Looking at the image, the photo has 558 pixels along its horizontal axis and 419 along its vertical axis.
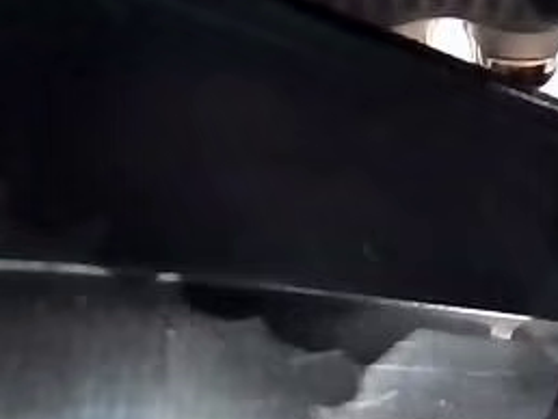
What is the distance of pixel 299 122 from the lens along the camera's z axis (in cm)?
13.6

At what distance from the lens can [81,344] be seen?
0.15 metres

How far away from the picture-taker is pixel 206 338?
0.15 metres

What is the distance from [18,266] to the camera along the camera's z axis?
159 millimetres

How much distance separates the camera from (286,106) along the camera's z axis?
0.442 feet

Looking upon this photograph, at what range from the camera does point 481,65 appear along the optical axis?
0.12m

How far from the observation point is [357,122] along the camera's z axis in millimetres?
134
